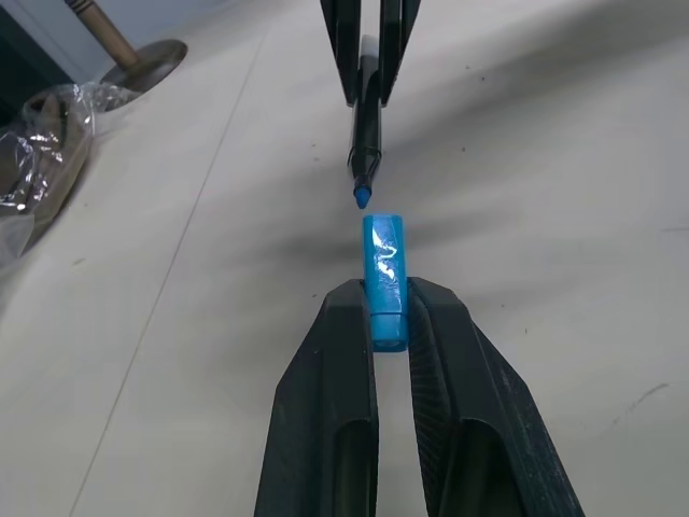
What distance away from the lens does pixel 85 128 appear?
0.49 metres

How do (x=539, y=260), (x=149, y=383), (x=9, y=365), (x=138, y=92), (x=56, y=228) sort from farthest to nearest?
(x=138, y=92) > (x=56, y=228) > (x=9, y=365) > (x=149, y=383) > (x=539, y=260)

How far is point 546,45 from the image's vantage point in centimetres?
27.4

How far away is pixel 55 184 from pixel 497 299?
44.5cm

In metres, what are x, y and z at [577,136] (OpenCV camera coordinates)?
(0.120, -0.064, 0.219)

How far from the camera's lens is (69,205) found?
45.3 cm

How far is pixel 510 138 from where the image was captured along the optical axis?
0.24m

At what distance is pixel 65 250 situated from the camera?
39.7cm

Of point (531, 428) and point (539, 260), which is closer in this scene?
point (531, 428)

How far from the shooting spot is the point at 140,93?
1.882 ft

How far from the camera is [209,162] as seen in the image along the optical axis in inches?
14.86

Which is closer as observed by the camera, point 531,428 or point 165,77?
point 531,428

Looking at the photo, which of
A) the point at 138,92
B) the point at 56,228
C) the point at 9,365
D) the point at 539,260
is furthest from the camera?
the point at 138,92

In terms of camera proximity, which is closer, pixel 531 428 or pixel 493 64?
pixel 531 428

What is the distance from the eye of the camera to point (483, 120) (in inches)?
10.04

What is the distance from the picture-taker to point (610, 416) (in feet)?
0.47

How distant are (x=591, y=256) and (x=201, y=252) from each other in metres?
0.24

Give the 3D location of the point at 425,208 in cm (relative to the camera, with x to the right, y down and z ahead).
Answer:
(4.3, -2.8, 23.1)

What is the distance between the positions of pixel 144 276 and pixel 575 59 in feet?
1.06

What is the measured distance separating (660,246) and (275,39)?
18.32 inches

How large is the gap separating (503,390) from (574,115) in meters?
0.21

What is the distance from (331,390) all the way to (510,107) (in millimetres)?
242

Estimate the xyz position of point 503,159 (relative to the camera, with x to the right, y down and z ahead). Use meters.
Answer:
(0.085, -0.054, 0.230)
